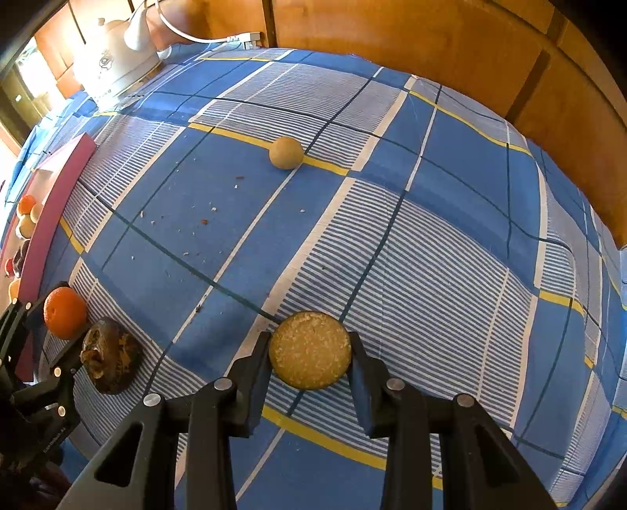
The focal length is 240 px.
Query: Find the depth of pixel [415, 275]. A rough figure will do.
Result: Around 5 in
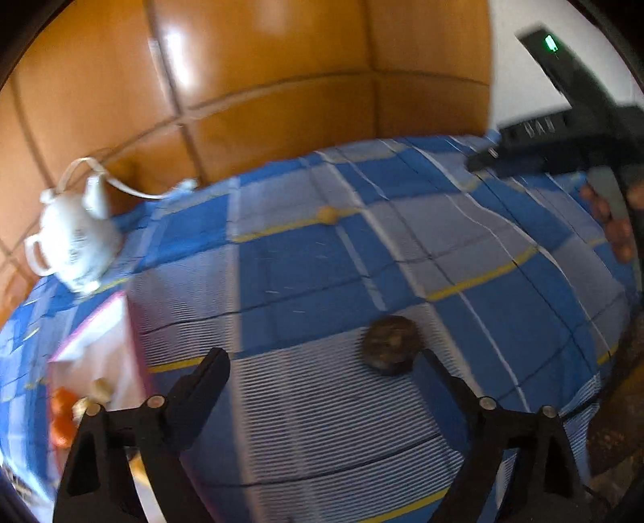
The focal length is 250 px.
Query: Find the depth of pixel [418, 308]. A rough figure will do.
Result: Around 8 in
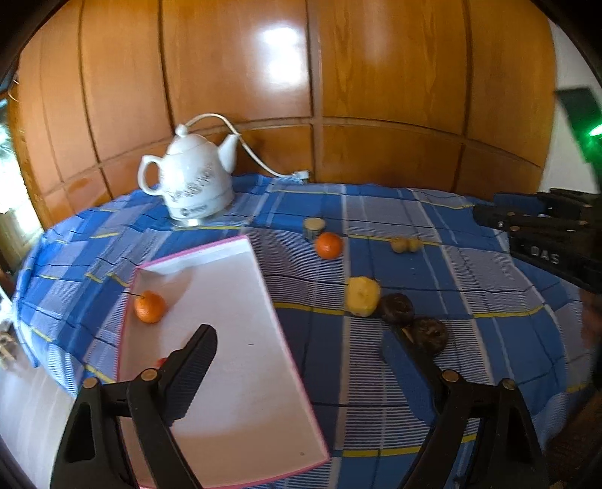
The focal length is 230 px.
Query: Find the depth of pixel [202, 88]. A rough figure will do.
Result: Around 16 in
